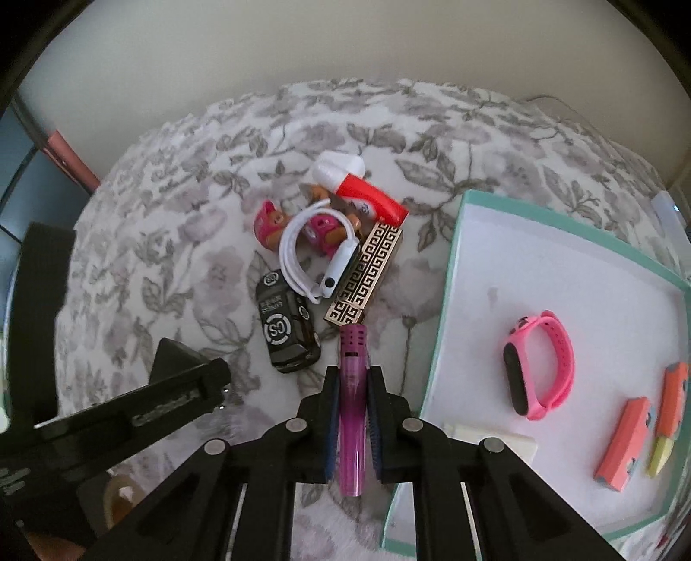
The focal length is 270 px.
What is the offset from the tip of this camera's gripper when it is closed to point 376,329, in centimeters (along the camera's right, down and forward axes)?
(1.6, -2.0, 4.4)

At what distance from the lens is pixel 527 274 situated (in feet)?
0.530

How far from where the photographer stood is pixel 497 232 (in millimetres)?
177

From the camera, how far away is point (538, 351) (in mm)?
142

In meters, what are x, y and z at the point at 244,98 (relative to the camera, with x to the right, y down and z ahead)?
(-0.204, -0.398, 0.368)

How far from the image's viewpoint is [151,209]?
0.287m

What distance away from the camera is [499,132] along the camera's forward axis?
8.64 inches

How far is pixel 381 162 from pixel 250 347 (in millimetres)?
200

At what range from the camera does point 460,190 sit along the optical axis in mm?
200

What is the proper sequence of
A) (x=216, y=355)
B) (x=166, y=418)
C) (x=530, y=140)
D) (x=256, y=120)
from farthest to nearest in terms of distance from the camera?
(x=256, y=120) > (x=530, y=140) > (x=216, y=355) > (x=166, y=418)

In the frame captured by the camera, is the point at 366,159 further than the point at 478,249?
Yes

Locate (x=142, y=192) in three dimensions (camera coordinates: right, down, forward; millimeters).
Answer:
(-353, -191, 320)

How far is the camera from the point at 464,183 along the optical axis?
0.661 feet

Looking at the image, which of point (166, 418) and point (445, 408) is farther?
point (445, 408)

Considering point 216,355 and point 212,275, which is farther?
point 212,275

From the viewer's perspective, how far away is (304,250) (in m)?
0.204

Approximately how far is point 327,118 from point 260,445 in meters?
0.340

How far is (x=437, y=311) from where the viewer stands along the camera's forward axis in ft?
0.557

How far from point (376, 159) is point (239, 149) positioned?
0.626 ft

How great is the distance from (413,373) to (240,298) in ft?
0.465

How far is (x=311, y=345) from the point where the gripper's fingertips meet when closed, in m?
0.042

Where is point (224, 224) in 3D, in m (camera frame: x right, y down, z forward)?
(-0.124, -0.079, 0.234)

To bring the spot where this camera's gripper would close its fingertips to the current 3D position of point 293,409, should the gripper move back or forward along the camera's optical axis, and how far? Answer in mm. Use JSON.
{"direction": "forward", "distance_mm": 34}

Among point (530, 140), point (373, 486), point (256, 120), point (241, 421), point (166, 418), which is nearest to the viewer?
point (166, 418)

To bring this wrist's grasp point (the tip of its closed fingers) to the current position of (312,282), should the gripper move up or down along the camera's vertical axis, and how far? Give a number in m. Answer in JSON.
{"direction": "up", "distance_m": 0.051}

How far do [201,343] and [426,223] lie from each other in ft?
0.671

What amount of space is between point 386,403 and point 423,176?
0.658ft
